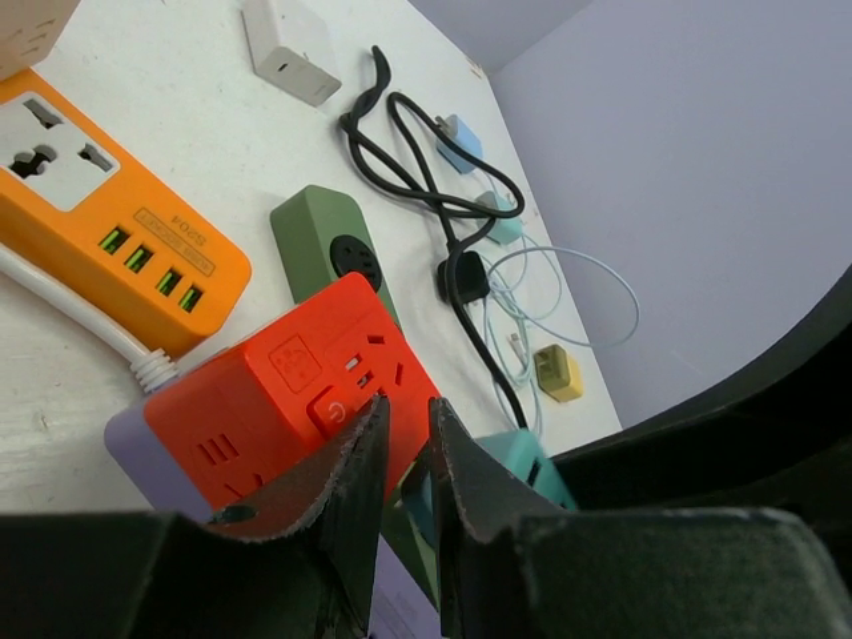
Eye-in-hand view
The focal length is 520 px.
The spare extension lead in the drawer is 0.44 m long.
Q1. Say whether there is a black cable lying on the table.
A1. Yes, there is.

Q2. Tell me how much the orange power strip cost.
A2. Can't tell from the photo.

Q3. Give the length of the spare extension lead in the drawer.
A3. 0.44 m

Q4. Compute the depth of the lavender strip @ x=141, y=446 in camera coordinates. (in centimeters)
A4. Close to 15.6 centimetres.

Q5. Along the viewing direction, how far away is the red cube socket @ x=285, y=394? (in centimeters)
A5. The camera is 13.0 centimetres from the red cube socket @ x=285, y=394.

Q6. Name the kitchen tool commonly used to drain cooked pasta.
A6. A colander

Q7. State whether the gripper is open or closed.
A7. The gripper is holding a teal object, with its jaws nearly closed around it.

